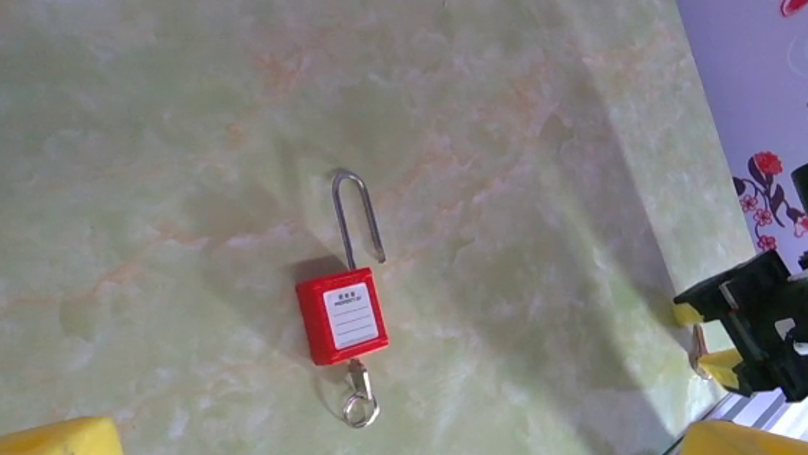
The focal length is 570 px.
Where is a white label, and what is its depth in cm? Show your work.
Pixel: (350, 307)
Opposite edges: (344, 288), (357, 343)
Size in pixels = sqrt((357 - 344)^2 + (343 - 288)^2) = 57 px
Actual size: about 3.0 cm
Distance from the camera = focal length * actual size / size in pixels = 570 * 3.0 / 57 = 30.0 cm
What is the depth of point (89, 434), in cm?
8.6
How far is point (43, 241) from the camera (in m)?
0.245
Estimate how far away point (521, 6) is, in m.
0.468
